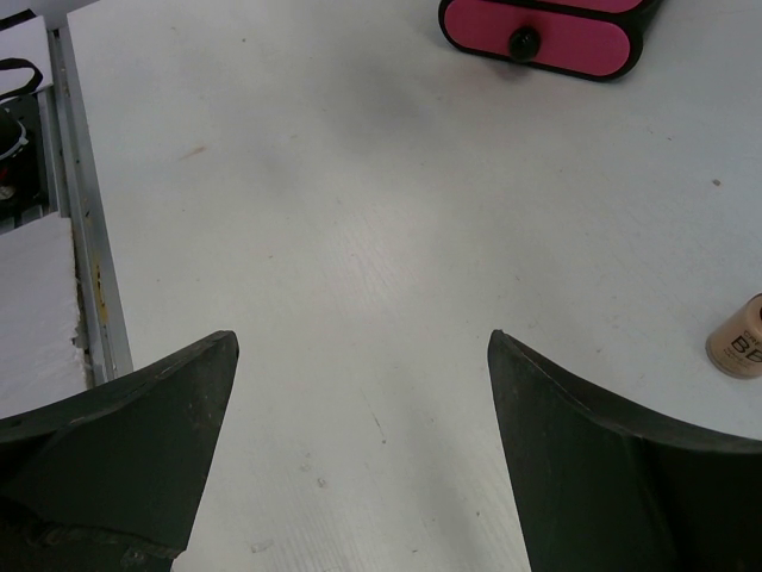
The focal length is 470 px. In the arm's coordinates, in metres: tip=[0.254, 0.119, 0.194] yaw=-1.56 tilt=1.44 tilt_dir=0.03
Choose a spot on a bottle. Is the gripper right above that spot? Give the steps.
Bottle: pixel (734, 346)
Going straight down, the gripper lands at: (406, 461)
Error right in the picture ≈ 0.202 m
Error up in the picture ≈ 0.054 m
Picture right, in the arm's axes = (cos(yaw), sin(yaw)) = (cos(-1.56), sin(-1.56)) = (0.011, -1.000)
Picture up, in the arm's axes = (-sin(yaw), cos(yaw)) = (1.000, 0.011)
Move = error right · picture right + error up · picture up = 0.202 · (0.011, -1.000) + 0.054 · (1.000, 0.011) = (0.056, -0.201) m
New position = tip + move = (0.254, 0.119) + (0.056, -0.201) = (0.310, -0.082) m
Length of the move = √(0.056² + (-0.201)²) = 0.209 m
Lined up (within 0.02 m)? 0.209 ≥ 0.02, so no
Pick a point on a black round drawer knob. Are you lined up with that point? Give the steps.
Black round drawer knob: pixel (525, 42)
Going straight down, the gripper lands at: (406, 461)
Error right in the picture ≈ 0.123 m
Error up in the picture ≈ 0.355 m
Picture right, in the arm's axes = (cos(yaw), sin(yaw)) = (cos(-1.56), sin(-1.56)) = (0.011, -1.000)
Picture up, in the arm's axes = (-sin(yaw), cos(yaw)) = (1.000, 0.011)
Move = error right · picture right + error up · picture up = 0.123 · (0.011, -1.000) + 0.355 · (1.000, 0.011) = (0.356, -0.119) m
New position = tip + move = (0.254, 0.119) + (0.356, -0.119) = (0.610, 0.000) m
Length of the move = √(0.356² + (-0.119)²) = 0.375 m
Lined up (within 0.02 m)? 0.375 ≥ 0.02, so no
